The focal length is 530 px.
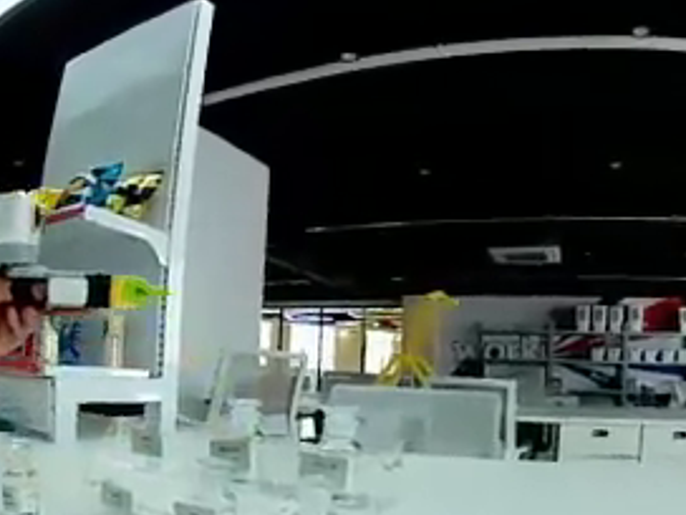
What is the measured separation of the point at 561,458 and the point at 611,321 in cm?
334.8

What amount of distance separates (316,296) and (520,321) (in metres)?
2.160

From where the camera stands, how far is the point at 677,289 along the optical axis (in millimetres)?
4964

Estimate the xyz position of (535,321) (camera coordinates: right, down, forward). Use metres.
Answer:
(2.035, 0.621, 5.302)

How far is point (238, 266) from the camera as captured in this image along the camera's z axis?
3878 mm

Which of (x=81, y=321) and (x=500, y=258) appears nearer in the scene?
(x=81, y=321)

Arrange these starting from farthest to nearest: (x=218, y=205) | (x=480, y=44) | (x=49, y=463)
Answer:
1. (x=218, y=205)
2. (x=480, y=44)
3. (x=49, y=463)

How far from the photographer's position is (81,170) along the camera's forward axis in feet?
5.347

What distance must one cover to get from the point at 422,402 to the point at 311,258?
14.290 feet

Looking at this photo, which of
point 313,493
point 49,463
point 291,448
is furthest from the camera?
point 49,463

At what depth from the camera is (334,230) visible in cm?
553.0

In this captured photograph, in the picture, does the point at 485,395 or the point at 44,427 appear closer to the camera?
the point at 44,427

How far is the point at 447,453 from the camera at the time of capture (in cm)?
122.8

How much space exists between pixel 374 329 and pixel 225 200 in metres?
2.024

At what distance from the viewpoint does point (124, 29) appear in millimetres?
2844

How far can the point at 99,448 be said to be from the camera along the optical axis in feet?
3.227

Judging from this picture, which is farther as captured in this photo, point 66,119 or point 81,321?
point 66,119

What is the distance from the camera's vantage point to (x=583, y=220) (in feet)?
16.242

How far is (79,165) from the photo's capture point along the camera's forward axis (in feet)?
5.399

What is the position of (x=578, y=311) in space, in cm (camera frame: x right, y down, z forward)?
(247.6, 49.2, 516.2)

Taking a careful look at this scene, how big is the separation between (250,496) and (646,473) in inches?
34.55

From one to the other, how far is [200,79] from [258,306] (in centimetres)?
271.5

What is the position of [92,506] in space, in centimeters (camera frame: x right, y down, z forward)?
(-31.9, 31.1, 56.8)
